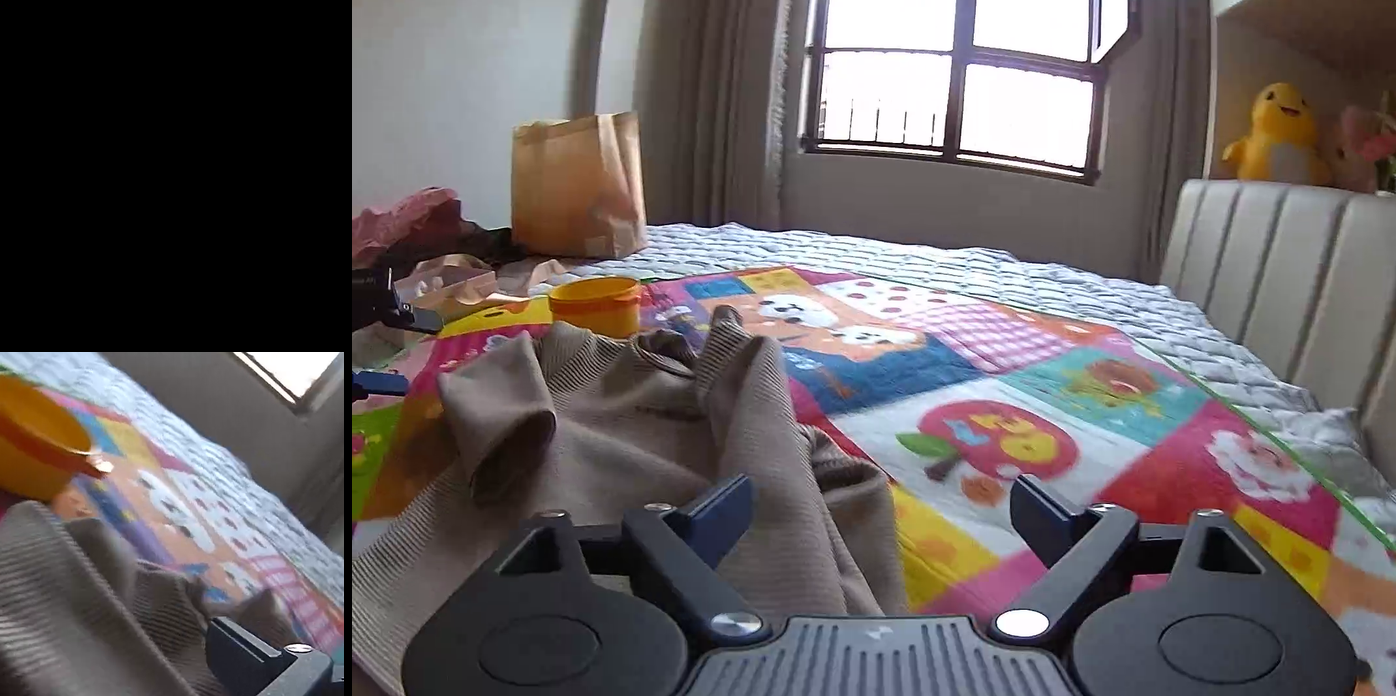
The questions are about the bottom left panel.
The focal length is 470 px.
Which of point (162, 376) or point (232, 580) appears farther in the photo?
point (162, 376)

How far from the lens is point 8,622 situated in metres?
0.18

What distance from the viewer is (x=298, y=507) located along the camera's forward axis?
7.368 ft

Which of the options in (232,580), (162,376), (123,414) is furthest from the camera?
(162,376)

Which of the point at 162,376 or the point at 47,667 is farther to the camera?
the point at 162,376

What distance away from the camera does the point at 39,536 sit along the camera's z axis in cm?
22.3

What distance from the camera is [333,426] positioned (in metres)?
2.16

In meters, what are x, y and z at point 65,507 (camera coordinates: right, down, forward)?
(-0.095, -0.015, 0.413)

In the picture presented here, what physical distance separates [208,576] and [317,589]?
43.2 centimetres

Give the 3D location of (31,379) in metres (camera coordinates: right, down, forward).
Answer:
(-0.200, -0.212, 0.640)

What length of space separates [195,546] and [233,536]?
0.526 feet

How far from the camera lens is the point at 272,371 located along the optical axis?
217.7 centimetres

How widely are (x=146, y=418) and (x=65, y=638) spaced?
0.80 metres

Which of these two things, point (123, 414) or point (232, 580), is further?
point (123, 414)

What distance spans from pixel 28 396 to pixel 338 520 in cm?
200.0

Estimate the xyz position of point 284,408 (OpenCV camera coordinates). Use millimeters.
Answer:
(549, -535, 2145)

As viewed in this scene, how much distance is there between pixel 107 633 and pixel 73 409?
0.48 metres

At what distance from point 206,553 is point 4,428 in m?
0.32

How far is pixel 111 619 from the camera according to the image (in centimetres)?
22.0

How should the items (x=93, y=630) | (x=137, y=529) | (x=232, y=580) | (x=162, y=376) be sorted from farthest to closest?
(x=162, y=376), (x=232, y=580), (x=137, y=529), (x=93, y=630)

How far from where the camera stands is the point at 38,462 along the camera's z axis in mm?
355

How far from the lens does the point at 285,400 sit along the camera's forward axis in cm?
216.6

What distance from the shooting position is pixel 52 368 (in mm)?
760
